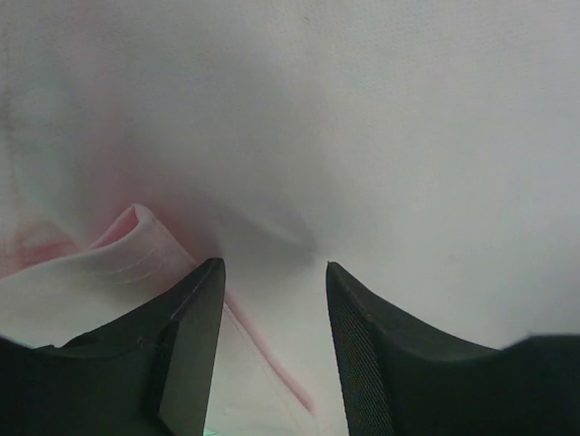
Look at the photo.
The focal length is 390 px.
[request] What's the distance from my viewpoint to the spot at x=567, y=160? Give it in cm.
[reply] 15.2 cm
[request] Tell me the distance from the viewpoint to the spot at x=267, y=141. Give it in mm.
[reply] 130 mm
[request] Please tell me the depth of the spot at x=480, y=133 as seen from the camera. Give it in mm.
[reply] 140 mm
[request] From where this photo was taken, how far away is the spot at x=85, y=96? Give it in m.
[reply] 0.114 m
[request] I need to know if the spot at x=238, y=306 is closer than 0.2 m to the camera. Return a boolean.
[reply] true
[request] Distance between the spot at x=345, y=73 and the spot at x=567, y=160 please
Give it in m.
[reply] 0.096 m
